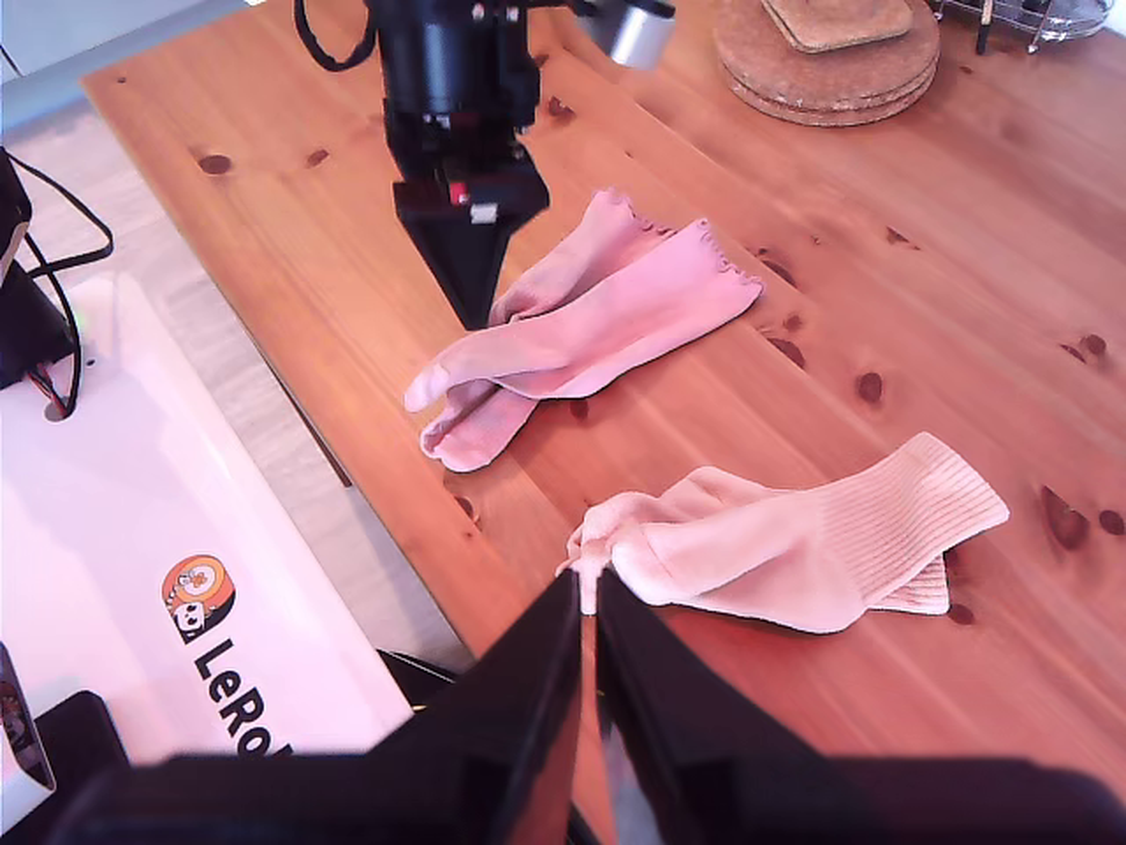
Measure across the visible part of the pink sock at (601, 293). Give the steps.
Real size ≈ 23.4 cm
Opposite edges: (408, 409), (707, 231)
Apparent size = √((707 − 408)² + (409 − 231)²) = 348 px
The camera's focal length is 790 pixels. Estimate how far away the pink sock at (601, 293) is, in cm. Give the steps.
Depth = focal length × real size ÷ apparent size = 790 × 23.4 ÷ 348 = 53.1 cm
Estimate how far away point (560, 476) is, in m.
0.48
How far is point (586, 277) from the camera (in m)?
0.56
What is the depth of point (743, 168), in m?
0.62
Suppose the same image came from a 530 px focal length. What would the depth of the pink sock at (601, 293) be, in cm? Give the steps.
Depth = focal length × real size ÷ apparent size = 530 × 23.4 ÷ 348 = 35.6 cm
